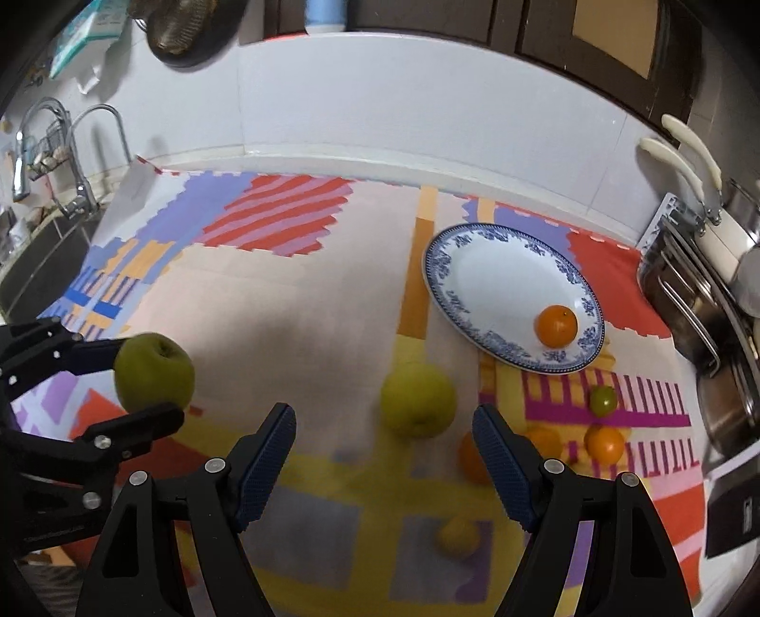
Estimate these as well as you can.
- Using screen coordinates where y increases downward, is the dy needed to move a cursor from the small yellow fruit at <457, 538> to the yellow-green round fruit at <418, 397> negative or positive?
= negative
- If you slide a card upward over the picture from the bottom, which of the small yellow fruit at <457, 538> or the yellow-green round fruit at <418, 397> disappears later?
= the yellow-green round fruit
